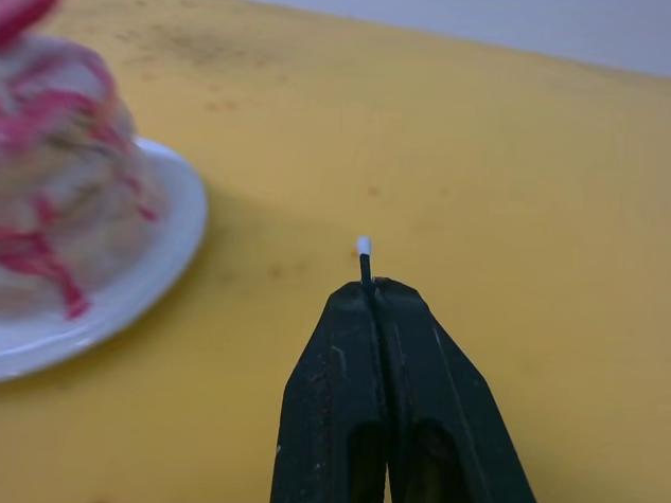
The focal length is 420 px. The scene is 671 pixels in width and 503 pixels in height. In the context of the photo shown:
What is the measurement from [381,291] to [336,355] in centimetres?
2.1

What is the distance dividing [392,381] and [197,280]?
107 millimetres

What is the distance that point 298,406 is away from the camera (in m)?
0.062

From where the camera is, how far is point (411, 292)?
0.277 feet

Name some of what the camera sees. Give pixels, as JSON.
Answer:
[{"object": "match", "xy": [364, 258]}]

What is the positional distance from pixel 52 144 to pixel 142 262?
0.157ft

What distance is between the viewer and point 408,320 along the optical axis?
0.074m

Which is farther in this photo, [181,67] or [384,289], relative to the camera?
[181,67]

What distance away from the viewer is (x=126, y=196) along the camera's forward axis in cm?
13.3

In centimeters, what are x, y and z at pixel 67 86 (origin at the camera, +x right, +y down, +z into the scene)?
(-7.2, -4.5, 10.9)

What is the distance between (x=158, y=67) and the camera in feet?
0.888

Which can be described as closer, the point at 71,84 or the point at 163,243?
the point at 71,84

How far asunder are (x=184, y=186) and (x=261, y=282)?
0.052m

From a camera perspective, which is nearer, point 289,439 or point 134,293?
point 289,439

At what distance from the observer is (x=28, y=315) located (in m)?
0.124

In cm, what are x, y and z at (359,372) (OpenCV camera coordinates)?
(0.4, 1.9, 6.4)

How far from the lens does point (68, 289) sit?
4.98 inches

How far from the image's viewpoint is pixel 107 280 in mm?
133
